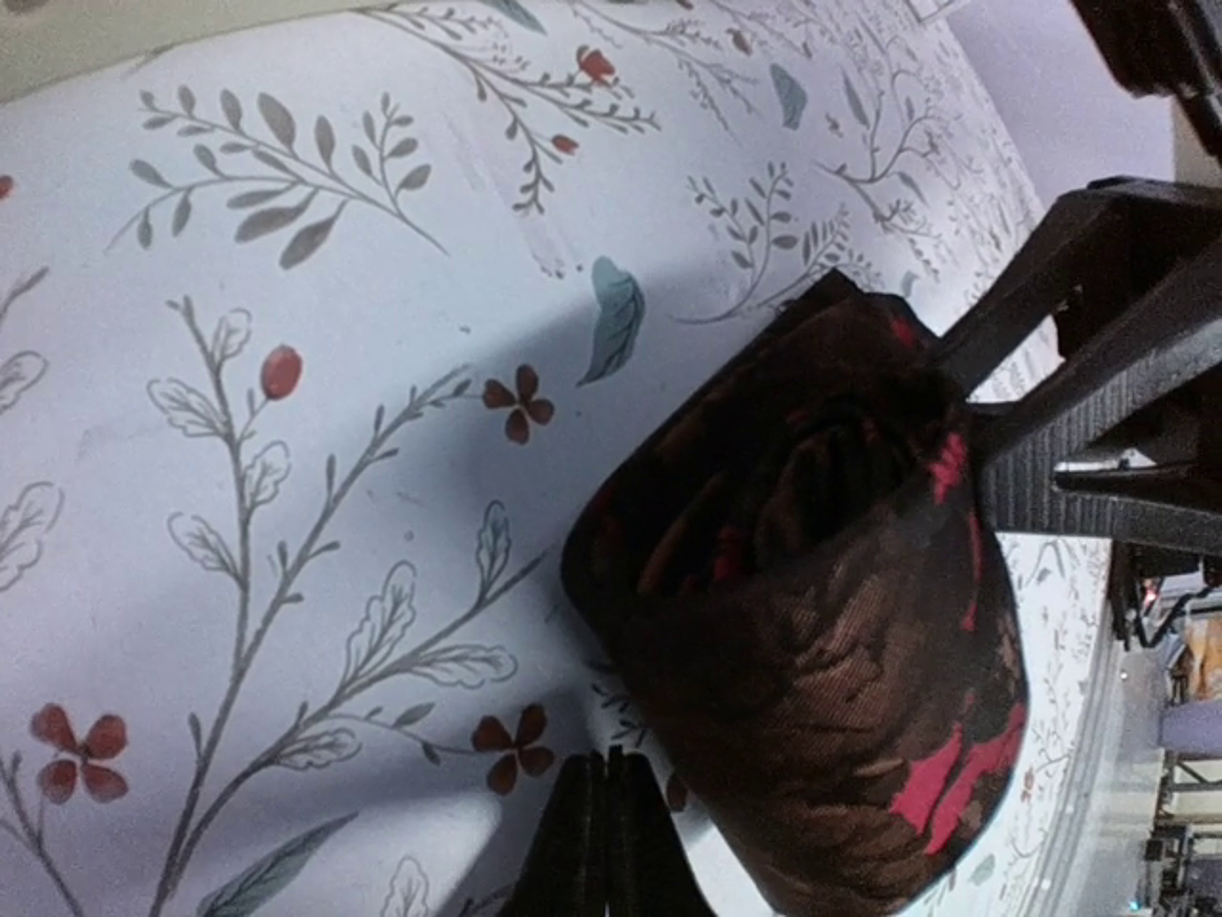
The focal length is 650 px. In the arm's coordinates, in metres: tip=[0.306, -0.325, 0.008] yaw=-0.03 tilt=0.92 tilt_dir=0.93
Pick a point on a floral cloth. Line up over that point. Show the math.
Floral cloth: pixel (358, 281)
Spot straight below the gripper: (586, 773)
Offset right in the image ≈ -0.043 m
Offset up in the image ≈ 0.074 m
Image right, in the arm's axes = (cos(yaw), sin(yaw)) = (cos(-0.03), sin(-0.03)) = (1.000, -0.030)
Image up, in the arm's axes = (-sin(yaw), cos(yaw)) = (0.030, 1.000)
Move = offset right × image right + offset up × image up = -0.043 × (1.000, -0.030) + 0.074 × (0.030, 1.000) = (-0.041, 0.075) m
Target = tip + move = (0.306, -0.325) + (-0.041, 0.075) = (0.265, -0.250) m
Distance to move = √((-0.041)² + 0.075²) = 0.085 m
Already lined up (within 0.02 m)? 0.085 ≥ 0.02, so no
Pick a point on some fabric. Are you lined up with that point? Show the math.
Fabric: pixel (787, 577)
Spot straight below the gripper: (586, 773)
Offset right in the image ≈ -0.003 m
Offset up in the image ≈ 0.030 m
Image right, in the arm's axes = (cos(yaw), sin(yaw)) = (cos(-0.03), sin(-0.03)) = (1.000, -0.030)
Image up, in the arm's axes = (-sin(yaw), cos(yaw)) = (0.030, 1.000)
Move = offset right × image right + offset up × image up = -0.003 × (1.000, -0.030) + 0.030 × (0.030, 1.000) = (-0.002, 0.030) m
Target = tip + move = (0.306, -0.325) + (-0.002, 0.030) = (0.304, -0.295) m
Distance to move = √((-0.002)² + 0.030²) = 0.030 m
Lined up (within 0.02 m)? 0.030 ≥ 0.02, so no
